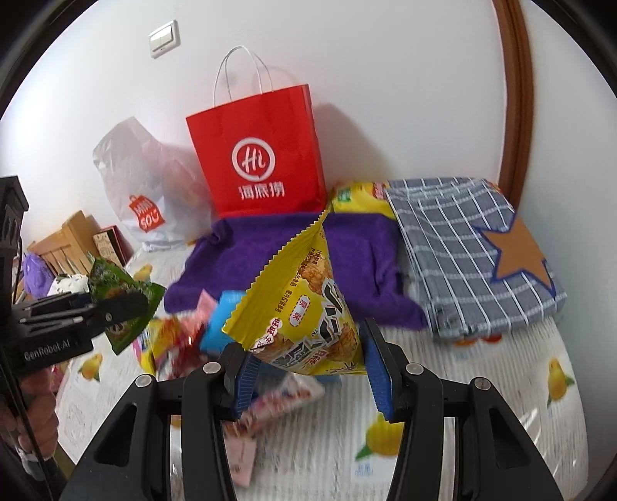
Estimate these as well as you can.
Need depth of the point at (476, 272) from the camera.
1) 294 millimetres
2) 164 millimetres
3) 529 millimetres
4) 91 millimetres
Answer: 1
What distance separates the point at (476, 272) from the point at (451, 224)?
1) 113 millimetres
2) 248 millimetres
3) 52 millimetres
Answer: 1
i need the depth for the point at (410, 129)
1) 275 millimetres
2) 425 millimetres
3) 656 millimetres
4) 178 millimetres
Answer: 2
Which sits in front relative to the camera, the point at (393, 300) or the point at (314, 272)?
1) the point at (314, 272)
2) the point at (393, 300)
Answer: 1
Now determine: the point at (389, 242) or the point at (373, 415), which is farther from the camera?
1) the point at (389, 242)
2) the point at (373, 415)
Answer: 1
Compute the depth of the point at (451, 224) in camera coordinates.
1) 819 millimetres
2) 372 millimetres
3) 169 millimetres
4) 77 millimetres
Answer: 2
